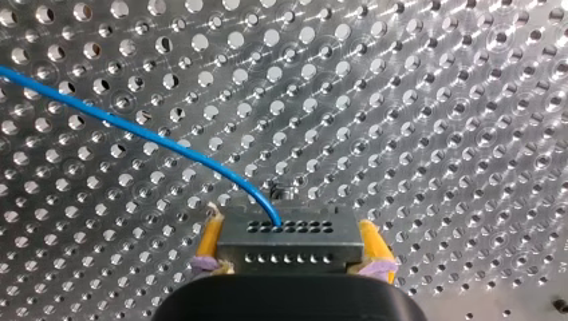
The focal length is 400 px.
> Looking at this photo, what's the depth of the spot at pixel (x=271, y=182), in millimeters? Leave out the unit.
264
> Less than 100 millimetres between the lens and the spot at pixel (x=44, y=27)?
nope
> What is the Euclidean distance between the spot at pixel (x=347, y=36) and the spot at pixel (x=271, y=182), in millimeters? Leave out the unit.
101
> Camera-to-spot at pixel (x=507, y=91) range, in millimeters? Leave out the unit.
246
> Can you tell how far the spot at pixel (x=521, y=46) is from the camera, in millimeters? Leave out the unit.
234
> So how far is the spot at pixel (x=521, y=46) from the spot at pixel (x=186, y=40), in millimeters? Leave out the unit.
192
